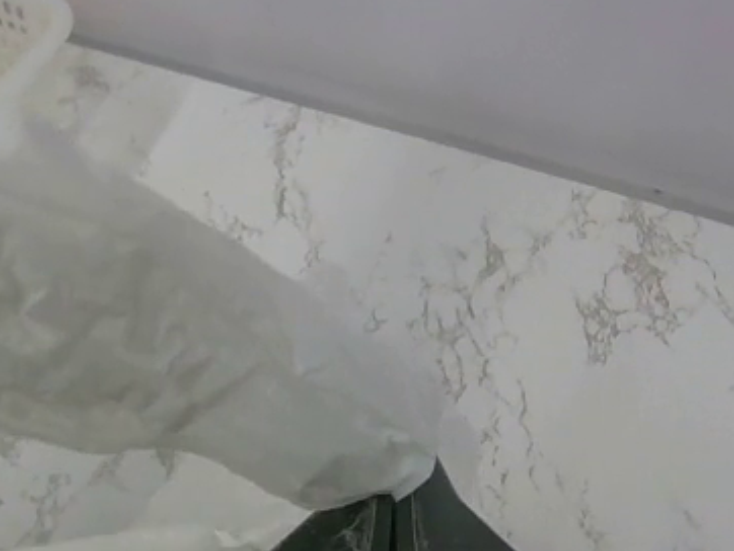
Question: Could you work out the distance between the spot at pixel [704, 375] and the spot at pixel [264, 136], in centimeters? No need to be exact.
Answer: 34 centimeters

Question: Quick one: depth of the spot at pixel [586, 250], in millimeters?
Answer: 529 millimeters

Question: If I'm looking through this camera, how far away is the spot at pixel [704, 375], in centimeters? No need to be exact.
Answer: 48 centimeters

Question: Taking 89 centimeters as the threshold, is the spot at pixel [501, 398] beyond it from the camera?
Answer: no

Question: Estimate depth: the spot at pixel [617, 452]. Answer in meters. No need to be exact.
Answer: 0.45 meters

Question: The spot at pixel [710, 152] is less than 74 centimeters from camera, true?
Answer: yes

